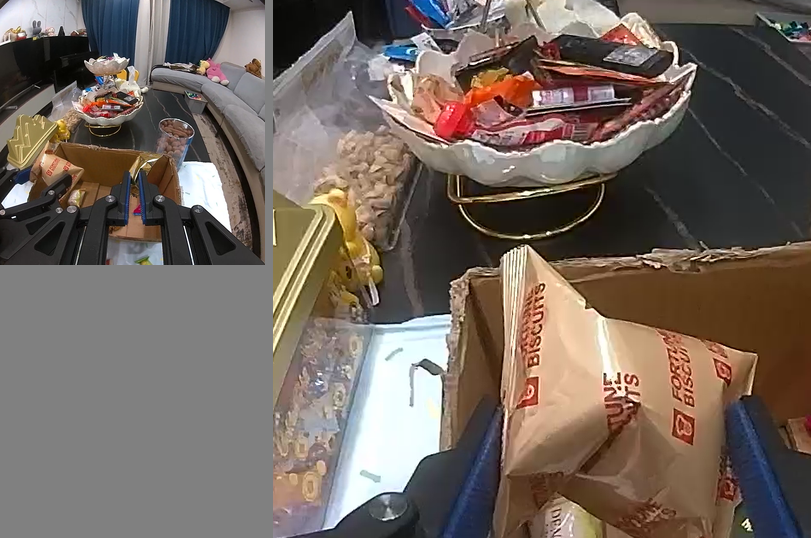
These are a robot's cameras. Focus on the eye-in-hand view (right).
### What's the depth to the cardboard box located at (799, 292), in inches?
8 inches.

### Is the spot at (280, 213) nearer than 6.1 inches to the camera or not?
No.

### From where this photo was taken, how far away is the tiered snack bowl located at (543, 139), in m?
0.39 metres.

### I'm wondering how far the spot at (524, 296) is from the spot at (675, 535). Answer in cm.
6 centimetres.

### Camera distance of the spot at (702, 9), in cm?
160 centimetres.

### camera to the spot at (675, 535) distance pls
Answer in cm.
10 centimetres.

